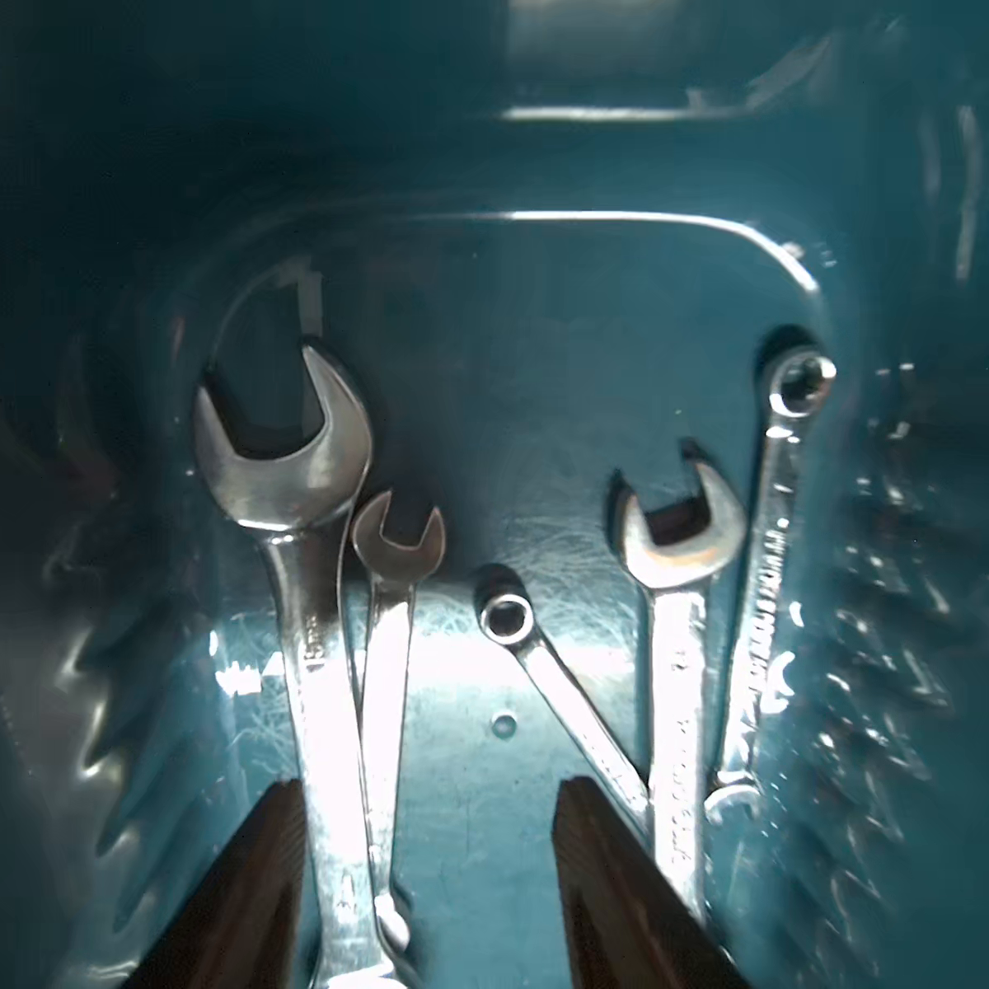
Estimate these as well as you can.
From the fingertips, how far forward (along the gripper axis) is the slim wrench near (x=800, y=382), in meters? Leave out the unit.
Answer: 0.05
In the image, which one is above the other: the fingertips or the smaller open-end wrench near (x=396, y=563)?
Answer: the smaller open-end wrench near (x=396, y=563)
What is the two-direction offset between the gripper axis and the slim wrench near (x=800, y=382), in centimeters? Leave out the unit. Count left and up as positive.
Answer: (-7, 6)
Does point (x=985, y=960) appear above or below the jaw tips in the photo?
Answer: below
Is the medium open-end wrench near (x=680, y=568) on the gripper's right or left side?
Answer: right
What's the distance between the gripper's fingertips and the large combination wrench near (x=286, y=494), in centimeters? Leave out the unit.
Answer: 6
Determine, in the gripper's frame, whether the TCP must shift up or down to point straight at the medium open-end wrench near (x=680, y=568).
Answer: up
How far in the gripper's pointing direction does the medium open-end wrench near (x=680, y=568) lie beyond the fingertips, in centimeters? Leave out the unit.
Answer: 4
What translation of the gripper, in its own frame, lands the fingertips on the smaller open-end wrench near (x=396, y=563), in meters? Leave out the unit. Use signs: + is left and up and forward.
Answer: (0.01, 0.02, 0.04)
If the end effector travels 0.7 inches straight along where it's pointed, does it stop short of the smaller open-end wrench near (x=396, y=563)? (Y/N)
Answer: Y
